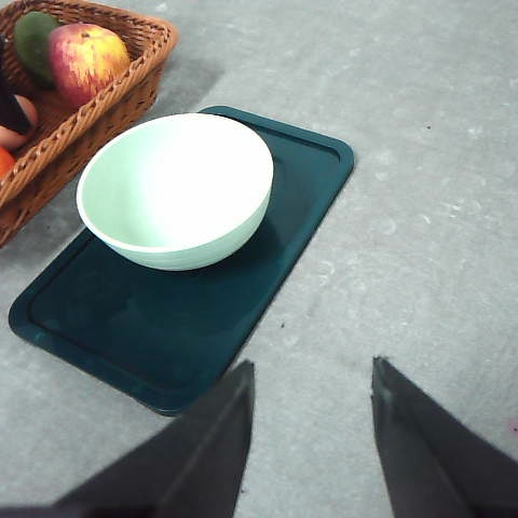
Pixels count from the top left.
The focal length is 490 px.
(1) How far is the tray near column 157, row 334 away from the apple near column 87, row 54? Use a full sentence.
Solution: Measured point to point, the tray near column 157, row 334 and the apple near column 87, row 54 are 25.1 centimetres apart.
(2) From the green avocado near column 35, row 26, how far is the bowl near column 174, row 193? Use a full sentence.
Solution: Taking depth into account, the green avocado near column 35, row 26 and the bowl near column 174, row 193 are 23.2 centimetres apart.
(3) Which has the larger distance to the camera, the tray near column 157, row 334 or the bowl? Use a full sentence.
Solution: Of the tray near column 157, row 334 and the bowl, the one sitting further away is the bowl.
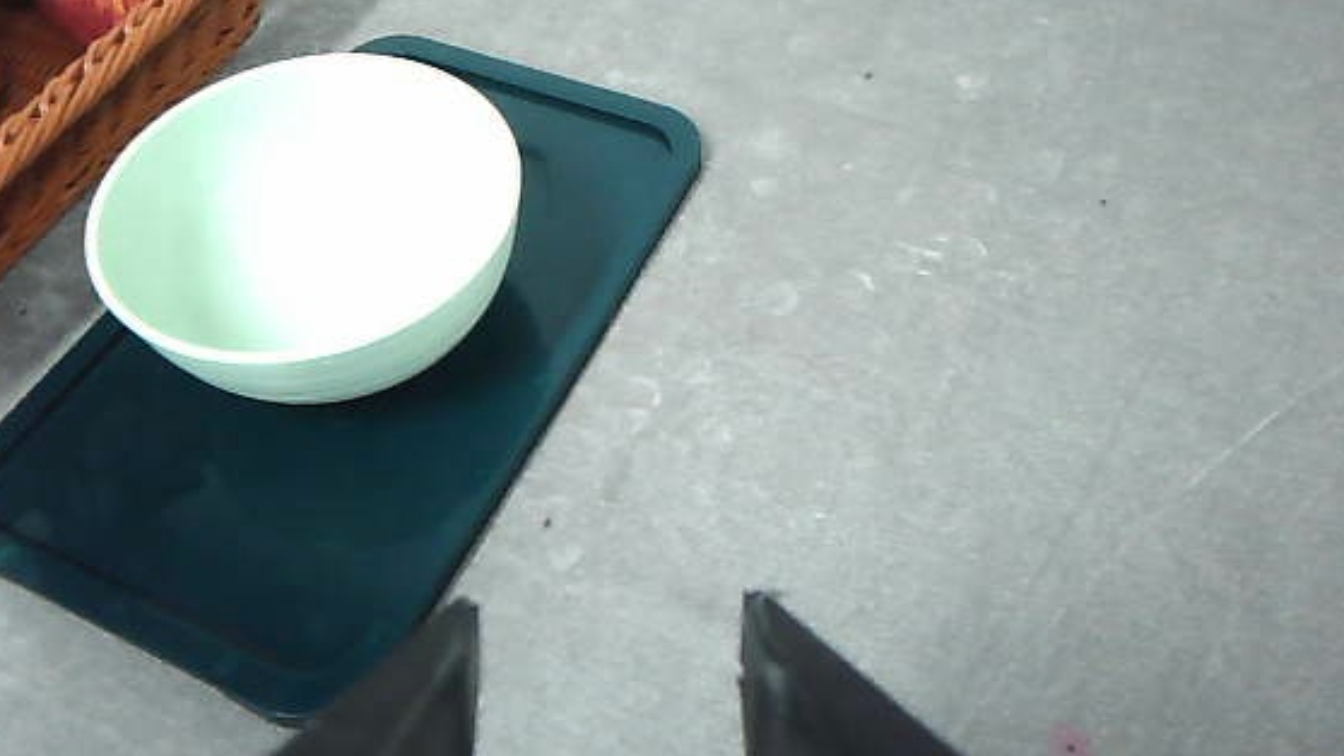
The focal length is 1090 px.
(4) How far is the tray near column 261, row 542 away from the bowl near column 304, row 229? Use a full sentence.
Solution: Measured point to point, the tray near column 261, row 542 and the bowl near column 304, row 229 are 11.5 centimetres apart.
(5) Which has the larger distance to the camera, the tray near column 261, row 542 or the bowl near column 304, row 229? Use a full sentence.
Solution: Of the tray near column 261, row 542 and the bowl near column 304, row 229, the one sitting further away is the bowl.
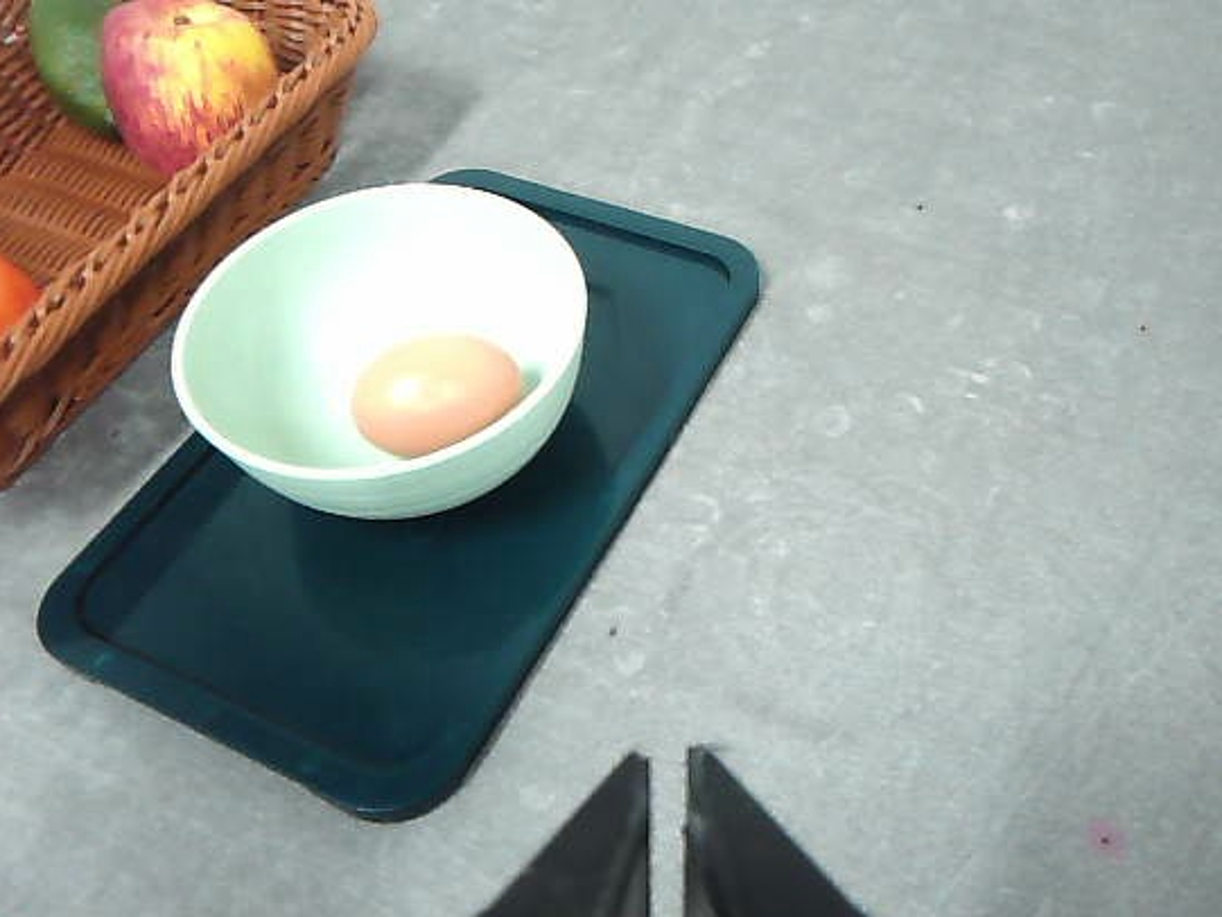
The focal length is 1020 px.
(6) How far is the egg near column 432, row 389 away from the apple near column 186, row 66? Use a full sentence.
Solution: Measured point to point, the egg near column 432, row 389 and the apple near column 186, row 66 are 18.4 centimetres apart.
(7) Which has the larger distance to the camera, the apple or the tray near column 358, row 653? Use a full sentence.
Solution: Of the apple and the tray near column 358, row 653, the one sitting further away is the apple.
